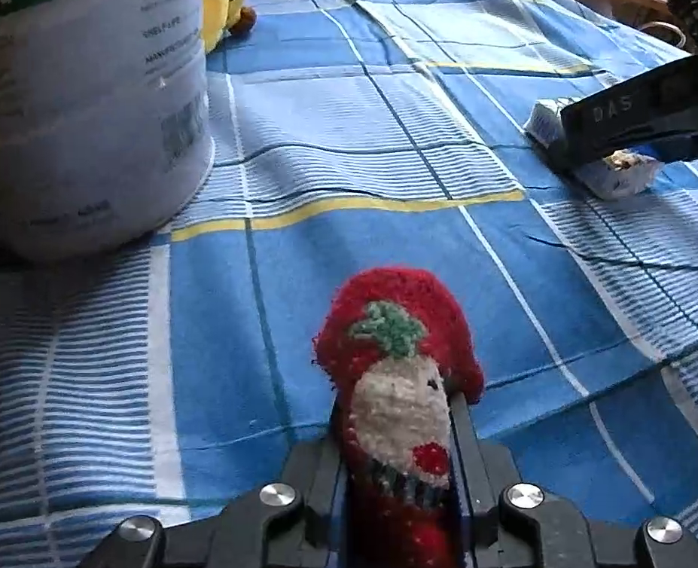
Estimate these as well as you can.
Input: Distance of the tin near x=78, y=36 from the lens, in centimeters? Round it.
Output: approximately 11 cm
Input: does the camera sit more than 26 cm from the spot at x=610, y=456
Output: no
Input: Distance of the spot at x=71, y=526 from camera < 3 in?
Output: no
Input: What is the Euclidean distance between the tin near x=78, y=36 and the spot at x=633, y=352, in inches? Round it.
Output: approximately 9 in
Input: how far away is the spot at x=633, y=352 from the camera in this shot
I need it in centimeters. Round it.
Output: approximately 15 cm
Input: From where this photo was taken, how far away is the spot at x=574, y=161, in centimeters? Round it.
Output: approximately 22 cm
